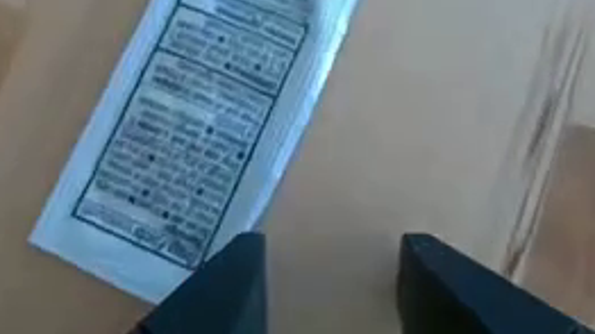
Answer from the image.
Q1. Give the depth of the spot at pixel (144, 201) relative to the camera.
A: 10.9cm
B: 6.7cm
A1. A: 10.9cm

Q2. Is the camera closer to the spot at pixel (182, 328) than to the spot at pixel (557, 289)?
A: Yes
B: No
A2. A: Yes

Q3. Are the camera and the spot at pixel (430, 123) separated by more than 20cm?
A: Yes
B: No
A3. B: No

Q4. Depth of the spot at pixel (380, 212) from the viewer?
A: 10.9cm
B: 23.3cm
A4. A: 10.9cm

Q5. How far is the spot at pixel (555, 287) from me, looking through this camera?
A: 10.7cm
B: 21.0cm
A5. A: 10.7cm

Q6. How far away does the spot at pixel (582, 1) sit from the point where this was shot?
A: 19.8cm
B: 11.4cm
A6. B: 11.4cm

